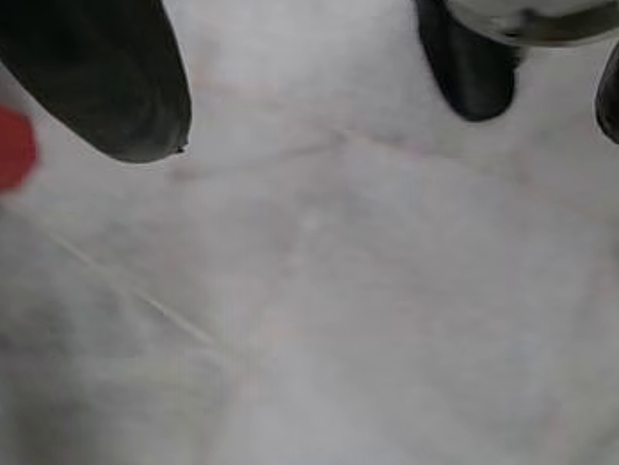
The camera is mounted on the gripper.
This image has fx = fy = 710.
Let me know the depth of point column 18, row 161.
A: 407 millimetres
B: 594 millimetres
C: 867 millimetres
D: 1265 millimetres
B: 594 millimetres

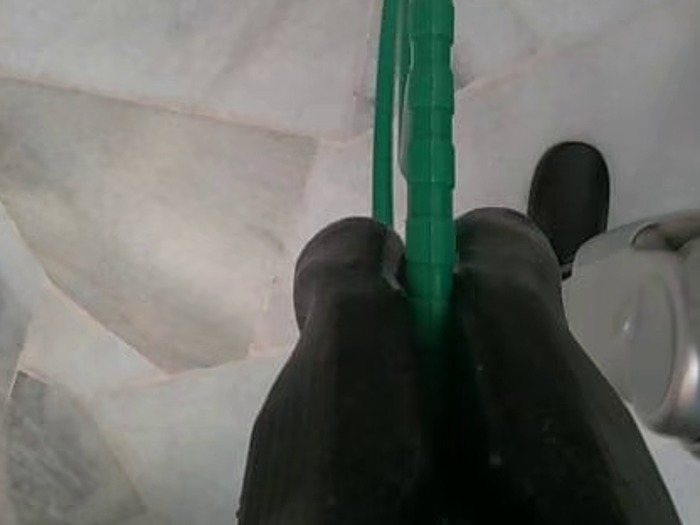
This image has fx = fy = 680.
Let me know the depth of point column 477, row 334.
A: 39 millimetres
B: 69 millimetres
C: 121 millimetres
B: 69 millimetres

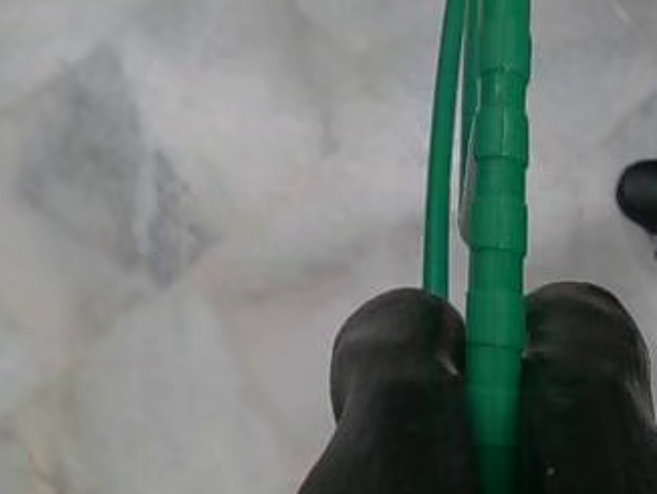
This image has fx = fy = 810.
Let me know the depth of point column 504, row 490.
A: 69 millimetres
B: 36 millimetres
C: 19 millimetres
A: 69 millimetres

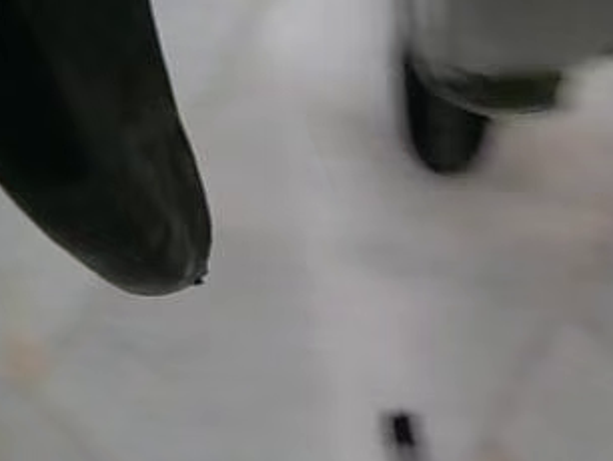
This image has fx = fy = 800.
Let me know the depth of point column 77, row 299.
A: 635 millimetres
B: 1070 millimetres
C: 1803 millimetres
A: 635 millimetres

